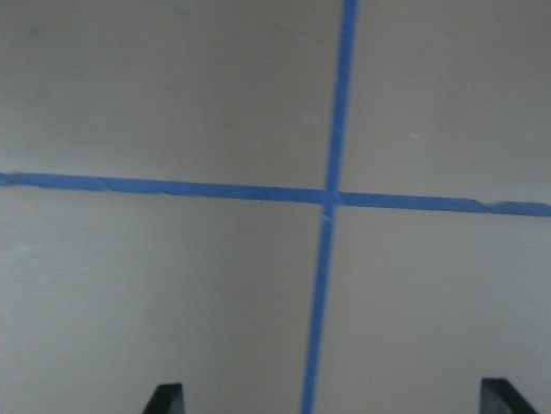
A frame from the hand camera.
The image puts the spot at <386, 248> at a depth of 34.3 cm.
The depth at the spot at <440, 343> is 35.9 cm.
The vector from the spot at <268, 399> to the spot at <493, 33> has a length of 30.2 cm.
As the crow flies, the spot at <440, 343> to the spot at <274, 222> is 15.5 cm.
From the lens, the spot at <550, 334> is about 35.9 cm away.
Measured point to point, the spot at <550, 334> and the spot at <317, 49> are 27.1 cm apart.
